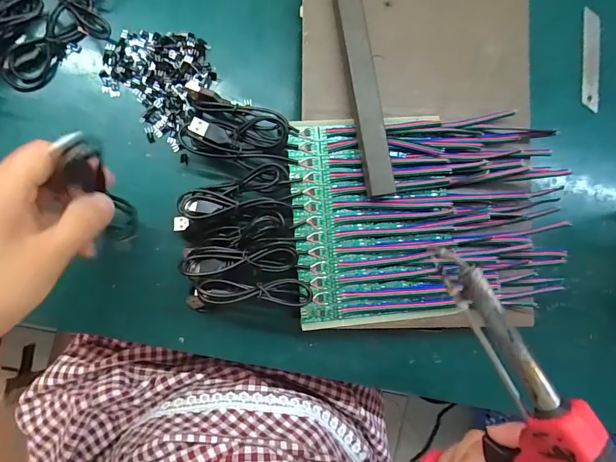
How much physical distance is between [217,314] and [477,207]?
0.763 ft

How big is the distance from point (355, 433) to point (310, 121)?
0.32 metres

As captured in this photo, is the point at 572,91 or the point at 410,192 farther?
the point at 572,91

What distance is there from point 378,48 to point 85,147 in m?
0.24

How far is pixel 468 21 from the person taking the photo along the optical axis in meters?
0.33

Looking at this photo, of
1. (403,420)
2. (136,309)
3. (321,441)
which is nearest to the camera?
(136,309)

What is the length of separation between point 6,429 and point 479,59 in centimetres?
45.9

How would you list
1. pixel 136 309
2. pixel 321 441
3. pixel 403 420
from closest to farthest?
pixel 136 309 → pixel 321 441 → pixel 403 420

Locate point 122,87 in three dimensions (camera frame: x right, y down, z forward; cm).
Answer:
(-15.5, -12.0, 31.5)

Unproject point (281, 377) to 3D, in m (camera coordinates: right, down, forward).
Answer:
(-0.029, 0.156, 0.407)

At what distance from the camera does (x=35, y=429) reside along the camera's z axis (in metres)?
0.35

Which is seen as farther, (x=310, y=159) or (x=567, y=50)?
(x=567, y=50)

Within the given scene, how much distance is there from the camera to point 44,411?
1.191 ft

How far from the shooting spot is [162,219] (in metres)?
0.32

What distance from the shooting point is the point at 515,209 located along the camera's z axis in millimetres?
331

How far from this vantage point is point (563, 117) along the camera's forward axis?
1.265 ft

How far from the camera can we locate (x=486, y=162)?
1.048 ft

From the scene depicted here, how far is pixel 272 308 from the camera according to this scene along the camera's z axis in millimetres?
325

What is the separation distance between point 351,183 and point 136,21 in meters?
0.23

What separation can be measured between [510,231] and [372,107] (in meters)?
0.16

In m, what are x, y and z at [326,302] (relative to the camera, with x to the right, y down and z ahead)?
(0.015, 0.057, 0.304)

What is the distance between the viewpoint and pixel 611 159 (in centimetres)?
39.3

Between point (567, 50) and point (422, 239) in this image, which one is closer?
point (422, 239)
